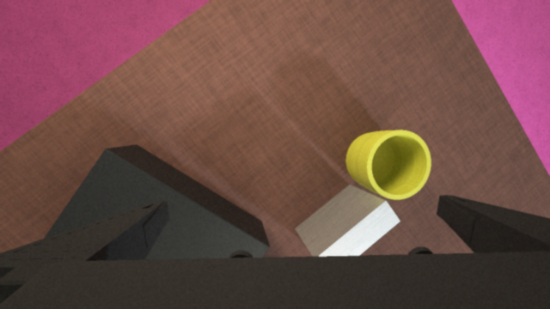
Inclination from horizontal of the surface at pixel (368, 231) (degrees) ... 0°
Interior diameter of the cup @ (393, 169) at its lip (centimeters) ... 5.9 centimeters
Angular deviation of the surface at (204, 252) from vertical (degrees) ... 90°
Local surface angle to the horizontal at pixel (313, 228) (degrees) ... 90°
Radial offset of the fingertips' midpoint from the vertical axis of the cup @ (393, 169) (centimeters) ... 13.3 centimeters
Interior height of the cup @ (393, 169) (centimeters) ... 5.0 centimeters
